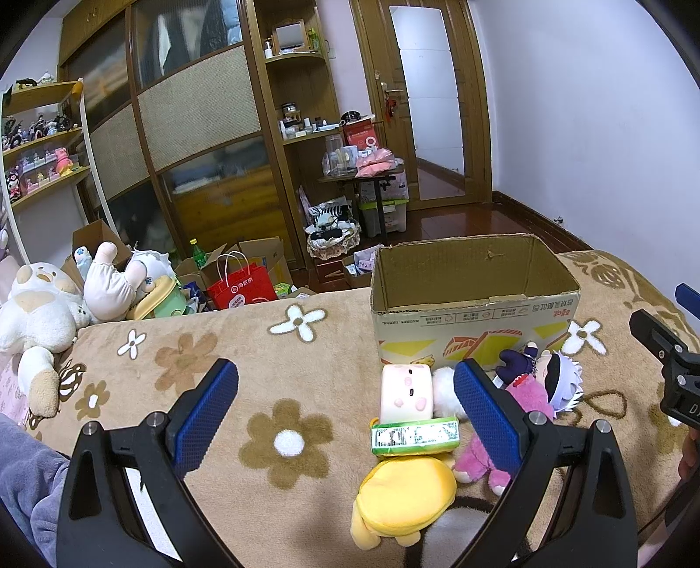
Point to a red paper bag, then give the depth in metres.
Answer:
[243,290], 0.969 metres

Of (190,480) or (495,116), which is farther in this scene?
(495,116)

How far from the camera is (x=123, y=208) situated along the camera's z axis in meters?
1.227

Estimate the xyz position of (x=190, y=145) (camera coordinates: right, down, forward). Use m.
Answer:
(-0.775, -0.698, 1.050)

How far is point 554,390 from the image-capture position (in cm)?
18.6

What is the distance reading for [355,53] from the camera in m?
1.297

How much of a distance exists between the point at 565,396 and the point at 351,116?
5.704ft

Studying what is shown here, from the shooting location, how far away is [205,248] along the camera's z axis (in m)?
1.431

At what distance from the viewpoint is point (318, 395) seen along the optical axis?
1.104ft

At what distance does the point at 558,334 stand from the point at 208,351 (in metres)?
0.543

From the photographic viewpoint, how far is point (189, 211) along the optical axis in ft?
4.311

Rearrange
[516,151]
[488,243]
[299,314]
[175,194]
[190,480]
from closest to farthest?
[190,480], [488,243], [299,314], [175,194], [516,151]

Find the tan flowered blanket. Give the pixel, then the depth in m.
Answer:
(197, 362), 0.417 m

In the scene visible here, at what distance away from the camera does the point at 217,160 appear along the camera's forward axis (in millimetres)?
1200

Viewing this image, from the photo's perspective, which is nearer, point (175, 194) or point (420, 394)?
point (420, 394)

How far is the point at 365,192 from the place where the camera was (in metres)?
1.503

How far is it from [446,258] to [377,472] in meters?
0.294

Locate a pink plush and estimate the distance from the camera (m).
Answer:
[531,402], 0.182 m

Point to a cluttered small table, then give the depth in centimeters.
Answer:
(363, 174), 108.0 centimeters

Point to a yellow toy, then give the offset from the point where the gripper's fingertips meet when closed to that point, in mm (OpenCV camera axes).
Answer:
(404,493), offset (51, 148, 51)

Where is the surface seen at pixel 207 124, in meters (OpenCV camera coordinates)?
(-0.670, -0.778, 1.004)

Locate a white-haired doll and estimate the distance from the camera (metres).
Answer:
(562, 384), 0.185 metres

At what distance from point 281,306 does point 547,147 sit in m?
1.733
